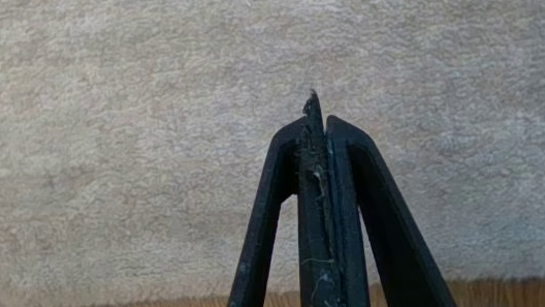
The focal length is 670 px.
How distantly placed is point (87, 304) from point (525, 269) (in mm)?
337

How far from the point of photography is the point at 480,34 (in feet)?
1.433

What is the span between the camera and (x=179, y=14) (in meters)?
0.440

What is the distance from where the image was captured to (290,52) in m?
0.446

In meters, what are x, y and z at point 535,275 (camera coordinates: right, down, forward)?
(0.191, 0.090, 0.488)

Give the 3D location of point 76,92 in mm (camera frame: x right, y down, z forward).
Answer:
(-137, -42, 462)

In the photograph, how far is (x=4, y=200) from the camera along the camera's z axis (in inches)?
19.45

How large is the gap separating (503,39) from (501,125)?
5.8 cm

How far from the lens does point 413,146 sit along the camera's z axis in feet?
1.523

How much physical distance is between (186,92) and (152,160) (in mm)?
57

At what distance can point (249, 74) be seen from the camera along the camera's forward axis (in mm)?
452

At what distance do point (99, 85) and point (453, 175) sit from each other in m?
0.254

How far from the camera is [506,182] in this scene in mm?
470

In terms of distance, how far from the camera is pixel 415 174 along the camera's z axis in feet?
1.544

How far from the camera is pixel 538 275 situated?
48.7cm

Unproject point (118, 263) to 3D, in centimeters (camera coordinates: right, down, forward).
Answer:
(-12.0, 8.5, 50.8)

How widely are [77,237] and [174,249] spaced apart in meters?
0.075
